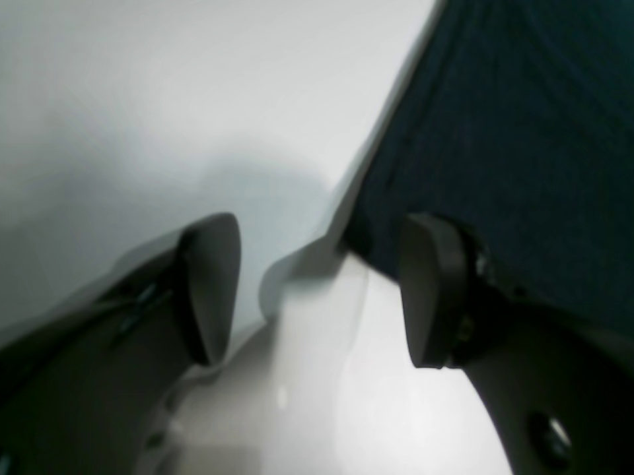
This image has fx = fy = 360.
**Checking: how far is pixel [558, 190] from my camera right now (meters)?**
0.175 m

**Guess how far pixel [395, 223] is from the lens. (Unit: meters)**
0.143 m

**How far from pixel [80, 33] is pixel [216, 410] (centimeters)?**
12.4 cm

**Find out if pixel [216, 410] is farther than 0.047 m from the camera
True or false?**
true

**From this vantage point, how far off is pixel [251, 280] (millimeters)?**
122 mm

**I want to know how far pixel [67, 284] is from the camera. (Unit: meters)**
0.104 m

